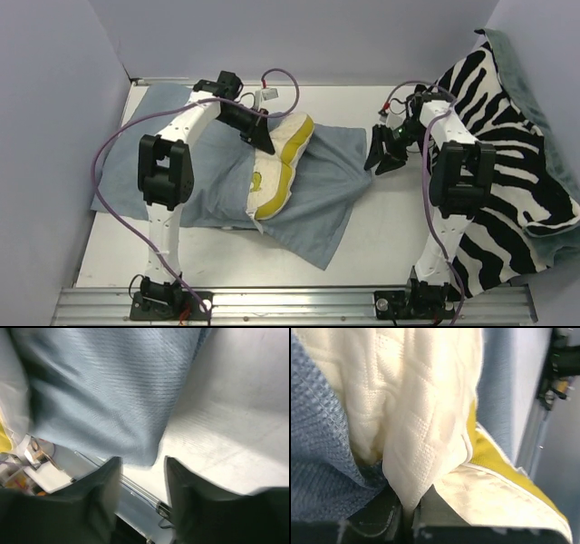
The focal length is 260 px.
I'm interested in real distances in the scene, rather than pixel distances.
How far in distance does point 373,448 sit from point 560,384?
0.59m

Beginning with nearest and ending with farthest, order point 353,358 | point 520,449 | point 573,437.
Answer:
point 353,358, point 520,449, point 573,437

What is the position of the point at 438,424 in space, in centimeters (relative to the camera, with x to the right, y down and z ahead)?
(0.1, -0.4, 8.8)

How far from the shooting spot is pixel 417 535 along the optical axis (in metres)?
0.03

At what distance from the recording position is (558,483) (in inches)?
25.37

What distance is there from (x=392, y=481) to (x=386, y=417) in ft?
0.08

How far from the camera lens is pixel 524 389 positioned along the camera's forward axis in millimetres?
492

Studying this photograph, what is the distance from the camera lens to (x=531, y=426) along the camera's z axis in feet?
1.71

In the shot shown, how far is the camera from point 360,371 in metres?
0.08

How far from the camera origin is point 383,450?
0.10 m

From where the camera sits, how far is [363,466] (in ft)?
0.34

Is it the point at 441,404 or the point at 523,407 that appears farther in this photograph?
the point at 523,407

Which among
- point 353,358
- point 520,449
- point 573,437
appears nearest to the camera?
point 353,358

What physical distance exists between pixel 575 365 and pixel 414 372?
21.04 inches

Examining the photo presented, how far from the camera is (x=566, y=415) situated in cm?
65.6

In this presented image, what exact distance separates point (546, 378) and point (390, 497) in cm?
53.0

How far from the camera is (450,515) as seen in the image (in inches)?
3.20

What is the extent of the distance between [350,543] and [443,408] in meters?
0.06

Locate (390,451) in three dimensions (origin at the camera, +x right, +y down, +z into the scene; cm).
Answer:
(-1.6, 0.6, 9.3)

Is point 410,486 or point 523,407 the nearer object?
point 410,486

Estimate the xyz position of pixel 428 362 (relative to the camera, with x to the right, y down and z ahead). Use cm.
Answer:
(-0.2, -2.4, 8.5)

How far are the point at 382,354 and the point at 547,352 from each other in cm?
55.5
